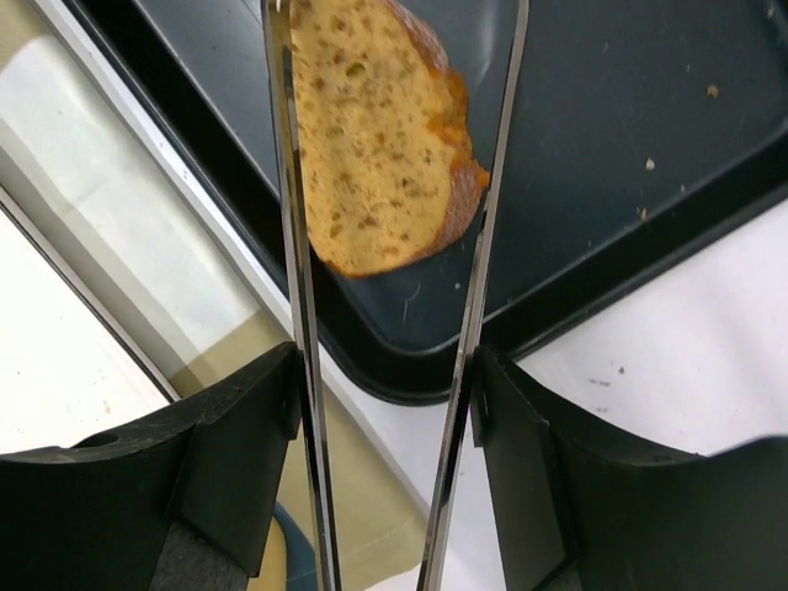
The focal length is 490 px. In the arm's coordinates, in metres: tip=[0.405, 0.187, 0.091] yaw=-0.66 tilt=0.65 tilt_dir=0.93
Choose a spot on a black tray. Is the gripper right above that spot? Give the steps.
Black tray: at (622, 74)
Going straight down, the gripper lands at: (396, 297)
Gap right in the image ≈ 0.092 m
Gap up in the image ≈ 0.095 m
Image right, in the arm's axes = (cos(yaw), sin(yaw)) = (cos(-0.66), sin(-0.66)) = (0.790, -0.613)
Image up, in the arm's axes = (-sin(yaw), cos(yaw)) = (0.613, 0.790)
Move = gap right × image right + gap up × image up = 0.092 × (0.790, -0.613) + 0.095 × (0.613, 0.790) = (0.131, 0.019) m
Target = tip + move = (0.405, 0.187) + (0.131, 0.019) = (0.536, 0.206) m
Distance to move = √(0.131² + 0.019²) = 0.132 m
Lined up (within 0.02 m)? 0.132 ≥ 0.02, so no
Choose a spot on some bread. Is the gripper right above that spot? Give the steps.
Bread: at (395, 181)
Going straight down, the gripper lands at: (396, 297)
Gap right in the image ≈ 0.001 m
Gap up in the image ≈ 0.051 m
Image right, in the arm's axes = (cos(yaw), sin(yaw)) = (cos(-0.66), sin(-0.66)) = (0.790, -0.613)
Image up, in the arm's axes = (-sin(yaw), cos(yaw)) = (0.613, 0.790)
Move = gap right × image right + gap up × image up = 0.001 × (0.790, -0.613) + 0.051 × (0.613, 0.790) = (0.032, 0.040) m
Target = tip + move = (0.405, 0.187) + (0.032, 0.040) = (0.437, 0.227) m
Distance to move = √(0.032² + 0.040²) = 0.051 m
Lined up (within 0.02 m)? 0.051 ≥ 0.02, so no
